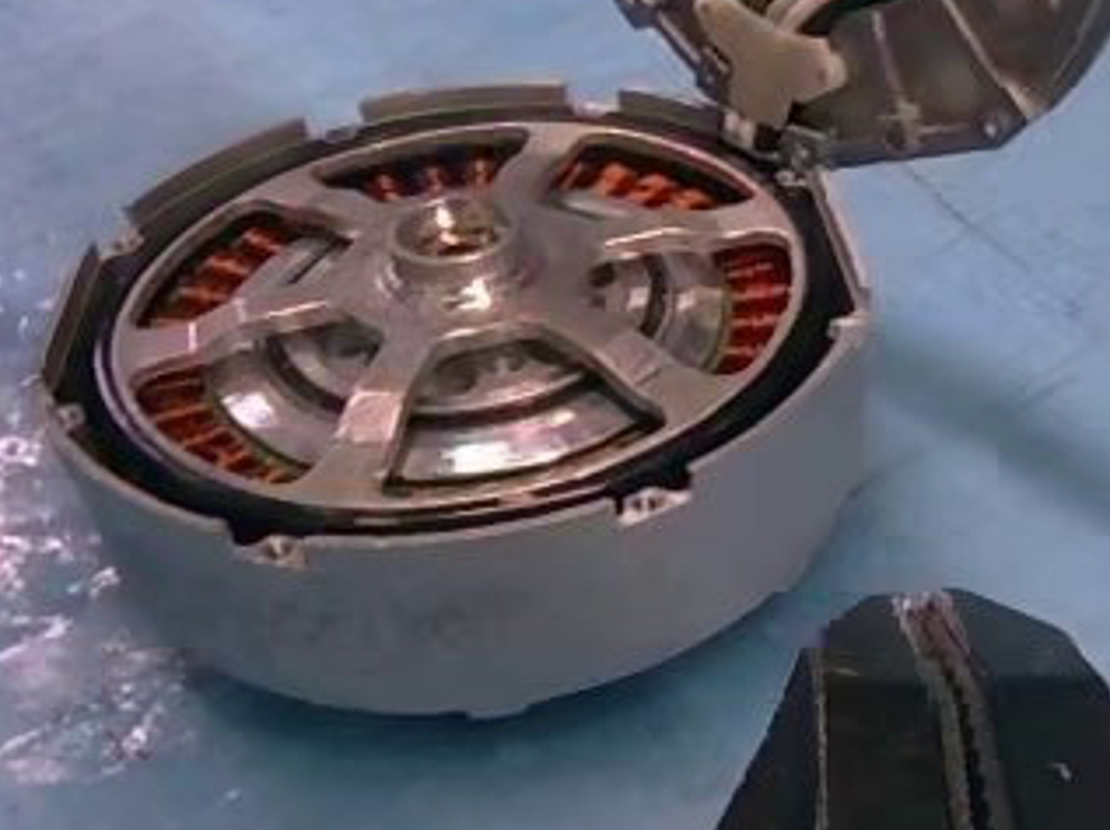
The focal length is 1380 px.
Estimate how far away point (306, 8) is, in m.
0.314
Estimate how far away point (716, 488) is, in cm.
14.0
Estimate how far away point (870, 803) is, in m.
0.074
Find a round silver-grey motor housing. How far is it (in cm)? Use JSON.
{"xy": [460, 400], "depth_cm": 15.5}
